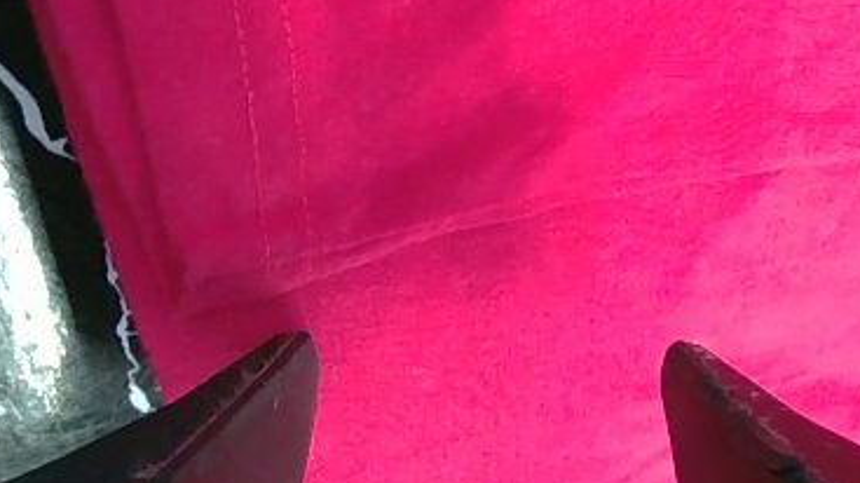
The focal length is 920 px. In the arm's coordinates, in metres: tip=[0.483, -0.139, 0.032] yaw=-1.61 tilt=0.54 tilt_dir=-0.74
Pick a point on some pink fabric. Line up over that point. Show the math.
Pink fabric: at (521, 33)
Where the gripper would land: (459, 317)
Offset right in the picture ≈ 0.009 m
Offset up in the picture ≈ 0.050 m
Picture right, in the arm's axes = (cos(yaw), sin(yaw)) = (cos(-1.61), sin(-1.61)) = (-0.039, -0.999)
Picture up, in the arm's axes = (-sin(yaw), cos(yaw)) = (0.999, -0.039)
Move = offset right * picture right + offset up * picture up = 0.009 * (-0.039, -0.999) + 0.050 * (0.999, -0.039) = (0.050, -0.011) m
Target = tip + move = (0.483, -0.139) + (0.050, -0.011) = (0.533, -0.150) m
Distance to move = sqrt(0.050^2 + (-0.011)^2) = 0.051 m
Lined up to begin with (within 0.02 m)? 0.051 >= 0.02, so no
